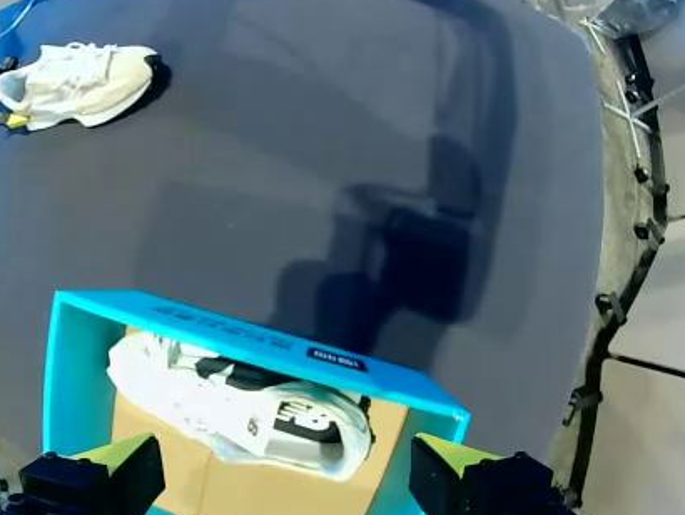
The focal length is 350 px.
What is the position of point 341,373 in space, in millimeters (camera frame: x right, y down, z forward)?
(1, 88, 260)

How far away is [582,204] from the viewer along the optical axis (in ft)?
1.377

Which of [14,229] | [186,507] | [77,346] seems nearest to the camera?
[77,346]

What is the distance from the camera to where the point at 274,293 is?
0.386m

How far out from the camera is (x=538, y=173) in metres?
0.419

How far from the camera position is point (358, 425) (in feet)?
0.937

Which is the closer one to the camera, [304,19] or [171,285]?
[171,285]

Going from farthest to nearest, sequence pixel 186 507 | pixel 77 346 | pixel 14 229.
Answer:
pixel 14 229, pixel 186 507, pixel 77 346

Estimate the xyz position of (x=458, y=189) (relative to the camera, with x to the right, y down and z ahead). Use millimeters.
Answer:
(142, -84, 409)

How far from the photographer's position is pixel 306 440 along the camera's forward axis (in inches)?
12.73

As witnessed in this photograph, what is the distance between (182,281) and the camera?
0.383 m

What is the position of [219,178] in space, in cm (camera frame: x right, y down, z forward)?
(-14.3, -9.8, 39.8)

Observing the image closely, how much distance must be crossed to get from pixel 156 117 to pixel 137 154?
2.25 inches

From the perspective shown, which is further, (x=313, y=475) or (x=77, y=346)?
(x=313, y=475)

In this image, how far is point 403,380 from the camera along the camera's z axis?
30.3 cm

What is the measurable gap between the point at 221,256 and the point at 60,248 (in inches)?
9.88

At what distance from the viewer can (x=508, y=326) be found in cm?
39.5

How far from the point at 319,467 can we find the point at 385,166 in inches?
12.97

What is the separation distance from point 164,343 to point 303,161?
0.254 metres

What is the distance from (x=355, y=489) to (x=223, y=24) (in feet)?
2.170

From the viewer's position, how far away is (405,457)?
1.081 ft

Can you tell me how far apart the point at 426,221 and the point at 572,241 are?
0.220 metres
